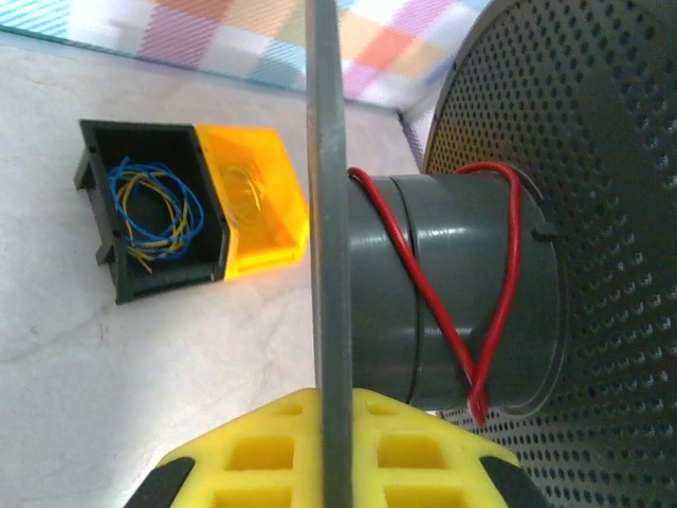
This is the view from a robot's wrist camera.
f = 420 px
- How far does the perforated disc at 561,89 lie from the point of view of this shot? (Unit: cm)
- 11.4 centimetres.
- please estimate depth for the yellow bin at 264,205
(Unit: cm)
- 58.2 centimetres.
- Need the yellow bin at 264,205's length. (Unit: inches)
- 7.2 inches.
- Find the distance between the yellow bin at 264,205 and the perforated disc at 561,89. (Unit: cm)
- 49.5 centimetres.
